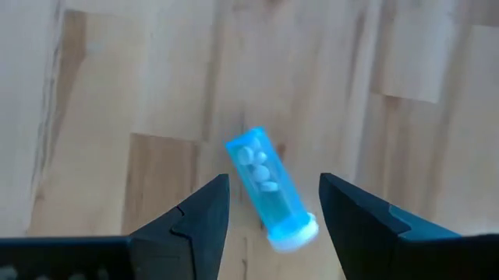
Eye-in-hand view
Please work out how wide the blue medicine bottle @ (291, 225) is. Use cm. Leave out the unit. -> 2.3
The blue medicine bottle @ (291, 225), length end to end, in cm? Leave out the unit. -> 6.4
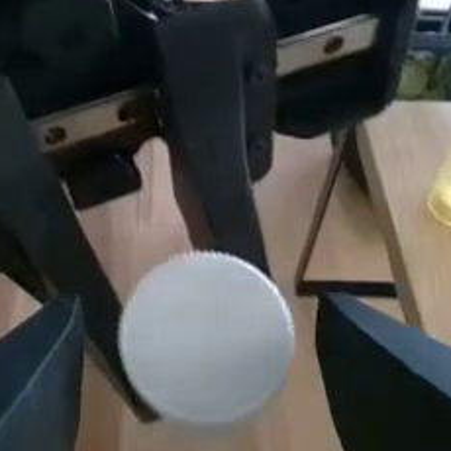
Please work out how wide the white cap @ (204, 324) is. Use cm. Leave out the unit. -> 2.5
